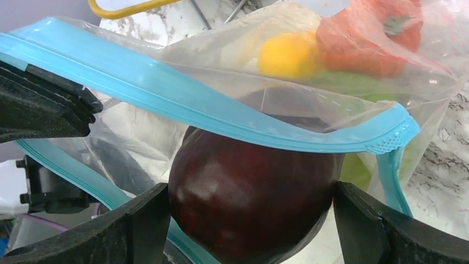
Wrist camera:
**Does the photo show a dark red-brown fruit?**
Yes

